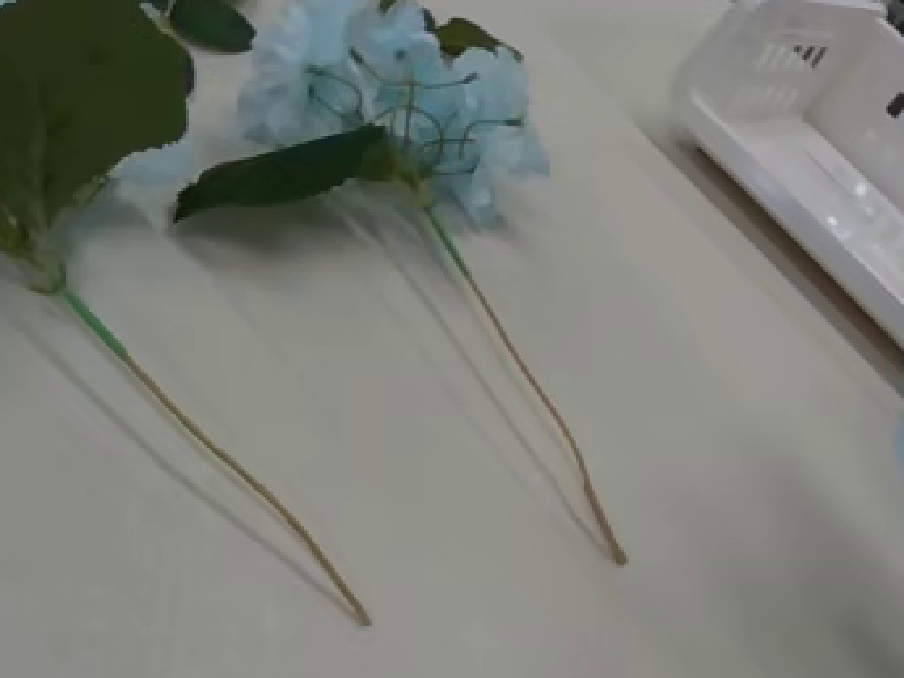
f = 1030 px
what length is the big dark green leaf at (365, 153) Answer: Maybe 10.2 cm.
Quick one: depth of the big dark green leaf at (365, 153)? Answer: 46.3 cm, roughly.
